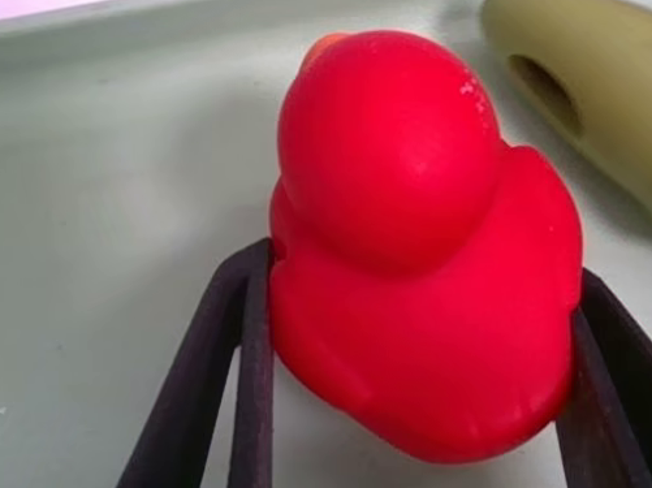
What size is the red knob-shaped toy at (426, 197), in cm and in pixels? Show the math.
Physical size ≈ 5.9 cm
Endpoints: (422, 458), (429, 42)
Apparent size = √((429 - 422)² + (458 - 42)²) = 416 px
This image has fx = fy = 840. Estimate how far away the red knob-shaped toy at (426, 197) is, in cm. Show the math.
Distance = focal length × physical size / apparent size = 840 × 5.9 / 416 = 11.9 cm
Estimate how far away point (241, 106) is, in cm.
15.0
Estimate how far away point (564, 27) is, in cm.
12.8
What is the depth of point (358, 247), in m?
0.114
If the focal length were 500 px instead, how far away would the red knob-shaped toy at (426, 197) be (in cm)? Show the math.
Distance = focal length × physical size / apparent size = 500 × 5.9 / 416 = 7.1 cm
